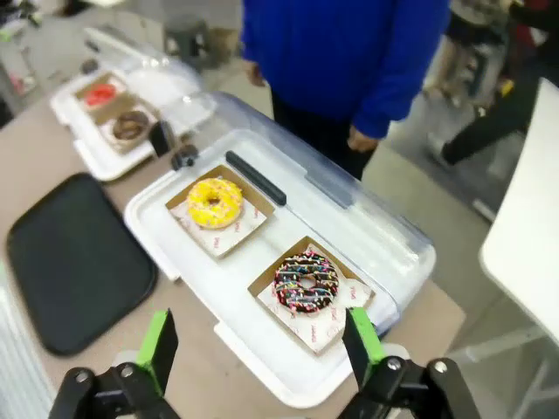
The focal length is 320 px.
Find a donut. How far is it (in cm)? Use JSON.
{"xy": [300, 298], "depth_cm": 42.9}
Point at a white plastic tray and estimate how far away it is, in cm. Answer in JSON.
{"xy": [301, 379], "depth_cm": 40.2}
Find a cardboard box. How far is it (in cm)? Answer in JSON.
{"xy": [218, 242], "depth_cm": 50.7}
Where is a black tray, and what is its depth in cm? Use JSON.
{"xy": [82, 271], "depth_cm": 47.9}
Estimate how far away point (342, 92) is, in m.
0.667
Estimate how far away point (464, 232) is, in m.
1.352
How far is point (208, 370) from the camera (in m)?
0.408
